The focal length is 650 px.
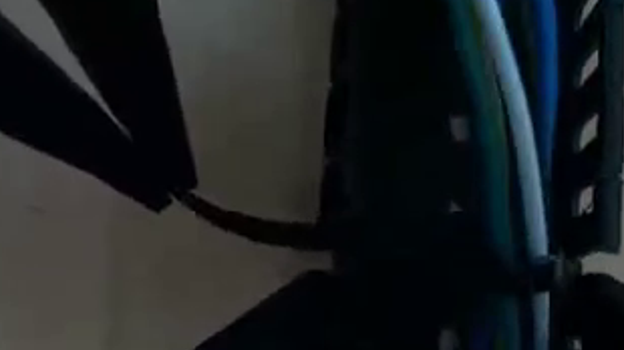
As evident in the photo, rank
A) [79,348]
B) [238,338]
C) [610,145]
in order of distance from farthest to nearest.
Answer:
1. [79,348]
2. [610,145]
3. [238,338]

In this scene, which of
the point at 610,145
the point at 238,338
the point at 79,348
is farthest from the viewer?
the point at 79,348

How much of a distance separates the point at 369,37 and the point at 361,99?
0.037 feet

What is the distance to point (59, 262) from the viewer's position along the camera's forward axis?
0.146 meters

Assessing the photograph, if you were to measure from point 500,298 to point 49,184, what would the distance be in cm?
10.0

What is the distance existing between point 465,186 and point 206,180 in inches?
2.39

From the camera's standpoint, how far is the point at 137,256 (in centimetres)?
14.4

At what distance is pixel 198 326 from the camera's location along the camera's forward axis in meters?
0.140

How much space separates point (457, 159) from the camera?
0.363ft

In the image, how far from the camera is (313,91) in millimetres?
146

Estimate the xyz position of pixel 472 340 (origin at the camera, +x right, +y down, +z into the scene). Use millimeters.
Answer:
(26, 27, 104)

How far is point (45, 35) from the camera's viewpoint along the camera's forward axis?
156mm

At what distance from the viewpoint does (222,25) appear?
0.152 m

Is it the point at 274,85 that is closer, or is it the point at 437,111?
the point at 437,111

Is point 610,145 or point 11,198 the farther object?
point 11,198

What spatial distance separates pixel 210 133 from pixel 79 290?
0.043 metres

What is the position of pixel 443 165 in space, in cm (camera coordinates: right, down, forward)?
(2.3, -0.2, 11.1)

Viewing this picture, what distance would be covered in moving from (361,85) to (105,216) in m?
0.066

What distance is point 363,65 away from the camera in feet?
0.380

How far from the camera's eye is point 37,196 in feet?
0.489

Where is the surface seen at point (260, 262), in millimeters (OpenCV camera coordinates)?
(-10, 19, 141)

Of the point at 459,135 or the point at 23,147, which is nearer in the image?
the point at 459,135

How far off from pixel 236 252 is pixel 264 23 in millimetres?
52
